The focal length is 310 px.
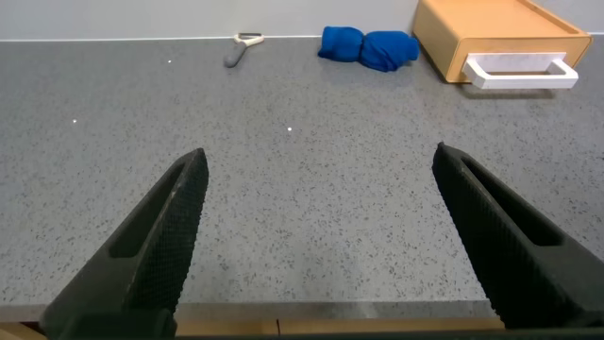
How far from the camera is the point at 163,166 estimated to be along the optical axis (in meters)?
0.38

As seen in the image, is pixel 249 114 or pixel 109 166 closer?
pixel 109 166

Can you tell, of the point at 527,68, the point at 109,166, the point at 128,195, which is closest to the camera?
the point at 128,195

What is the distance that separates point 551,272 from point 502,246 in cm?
1.4

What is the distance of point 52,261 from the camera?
0.29 metres

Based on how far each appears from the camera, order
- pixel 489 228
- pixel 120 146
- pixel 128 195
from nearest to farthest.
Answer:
pixel 489 228 → pixel 128 195 → pixel 120 146

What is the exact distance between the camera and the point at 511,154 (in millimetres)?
385

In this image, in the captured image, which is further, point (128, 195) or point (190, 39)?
point (190, 39)

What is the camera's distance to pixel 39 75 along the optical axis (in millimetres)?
549

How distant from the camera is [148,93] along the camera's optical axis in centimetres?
49.7

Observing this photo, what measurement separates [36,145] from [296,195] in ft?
1.19

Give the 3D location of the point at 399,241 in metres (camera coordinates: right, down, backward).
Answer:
(0.101, 0.071, -0.298)

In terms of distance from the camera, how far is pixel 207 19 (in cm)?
63.2

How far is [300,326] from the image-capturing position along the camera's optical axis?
269 millimetres

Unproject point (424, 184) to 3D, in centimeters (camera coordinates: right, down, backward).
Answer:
(14.7, 1.8, -35.0)

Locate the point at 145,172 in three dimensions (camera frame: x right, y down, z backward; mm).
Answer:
(-183, 4, -369)

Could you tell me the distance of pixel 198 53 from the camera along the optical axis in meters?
0.60

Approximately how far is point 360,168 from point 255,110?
186 millimetres

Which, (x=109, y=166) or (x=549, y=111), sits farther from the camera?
(x=549, y=111)

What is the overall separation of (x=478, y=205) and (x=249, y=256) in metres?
0.23

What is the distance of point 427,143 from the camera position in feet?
1.32

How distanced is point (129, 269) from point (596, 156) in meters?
0.52

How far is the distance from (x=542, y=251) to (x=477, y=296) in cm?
23.1
